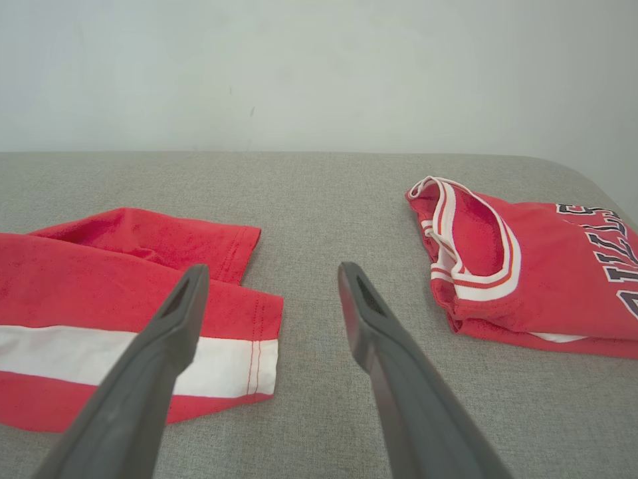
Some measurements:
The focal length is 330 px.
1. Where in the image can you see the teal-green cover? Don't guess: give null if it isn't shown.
null
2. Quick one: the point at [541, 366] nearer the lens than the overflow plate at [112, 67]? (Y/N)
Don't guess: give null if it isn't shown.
null
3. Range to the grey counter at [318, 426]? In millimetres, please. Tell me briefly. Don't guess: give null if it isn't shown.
That's 199 millimeters.
